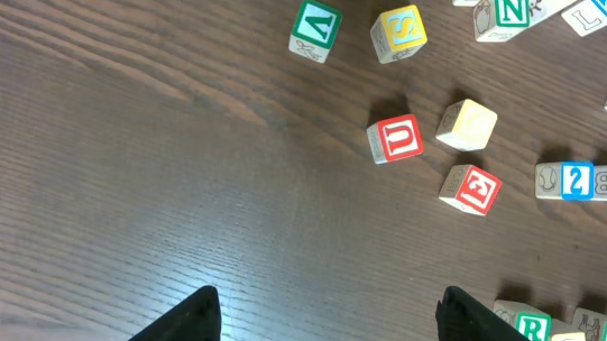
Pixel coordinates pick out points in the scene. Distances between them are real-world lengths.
- pixel (104, 171) → pixel (108, 213) length: 31 mm.
- depth reading for pixel (534, 30): 309 mm.
- depth reading for pixel (104, 171): 276 mm.
- pixel (546, 252) z-depth: 302 mm.
- camera range to pixel (39, 149): 273 mm.
- sensor-to-pixel (108, 213) distance: 275 mm.
